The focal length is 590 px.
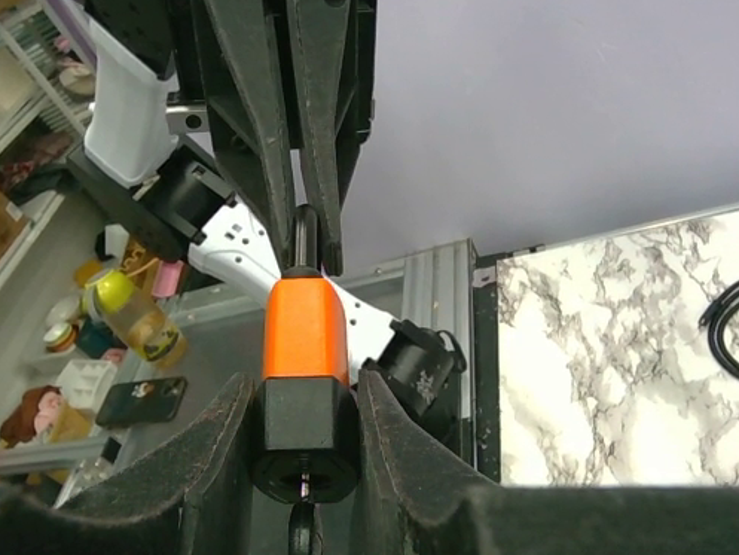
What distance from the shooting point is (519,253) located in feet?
2.49

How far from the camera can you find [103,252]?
106.57 inches

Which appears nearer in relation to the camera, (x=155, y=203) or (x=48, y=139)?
(x=155, y=203)

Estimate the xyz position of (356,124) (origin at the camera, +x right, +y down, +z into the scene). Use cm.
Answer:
(-0.5, -5.6, 21.7)

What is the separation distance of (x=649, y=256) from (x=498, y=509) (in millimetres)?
711

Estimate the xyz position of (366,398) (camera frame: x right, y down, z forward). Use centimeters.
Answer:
(-0.1, 2.5, 11.8)

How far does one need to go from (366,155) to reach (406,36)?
155 mm

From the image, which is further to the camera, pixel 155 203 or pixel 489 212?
pixel 489 212

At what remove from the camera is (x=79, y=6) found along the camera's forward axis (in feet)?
2.02

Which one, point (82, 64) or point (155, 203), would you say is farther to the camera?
point (82, 64)

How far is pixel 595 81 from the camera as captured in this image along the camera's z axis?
2.090ft

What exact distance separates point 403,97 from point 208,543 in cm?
64.5

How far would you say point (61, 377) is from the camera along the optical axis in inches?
79.20

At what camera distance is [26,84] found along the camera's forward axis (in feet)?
7.50

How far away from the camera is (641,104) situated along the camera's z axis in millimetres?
651

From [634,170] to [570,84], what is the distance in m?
0.14

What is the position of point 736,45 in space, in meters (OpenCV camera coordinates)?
(0.360, -0.227, 0.600)

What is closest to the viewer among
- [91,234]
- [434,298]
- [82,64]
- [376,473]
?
[376,473]

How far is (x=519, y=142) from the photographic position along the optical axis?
69.7 cm

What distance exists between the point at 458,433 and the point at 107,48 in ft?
1.53

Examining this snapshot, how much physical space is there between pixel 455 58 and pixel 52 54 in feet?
7.11

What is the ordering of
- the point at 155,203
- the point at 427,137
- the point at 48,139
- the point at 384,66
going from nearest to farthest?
the point at 155,203
the point at 384,66
the point at 427,137
the point at 48,139

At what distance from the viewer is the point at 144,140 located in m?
0.44
